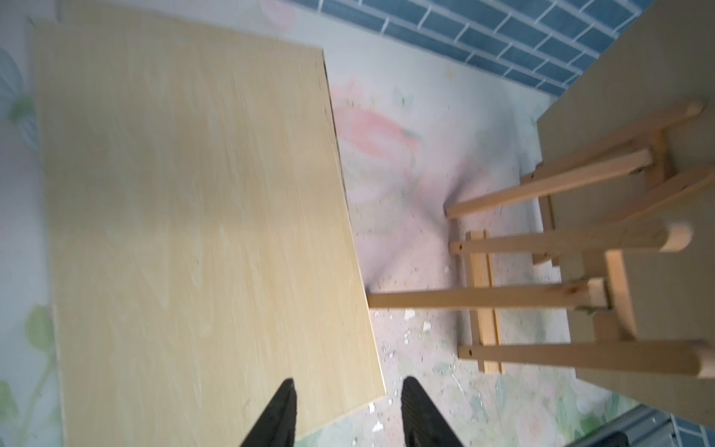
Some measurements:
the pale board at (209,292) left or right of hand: Left.
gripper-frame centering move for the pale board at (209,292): 15 cm to the left and 8 cm down.
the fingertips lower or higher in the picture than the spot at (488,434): Higher.
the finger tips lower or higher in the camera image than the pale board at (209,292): Lower.
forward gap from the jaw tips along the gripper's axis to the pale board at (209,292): 16 cm.
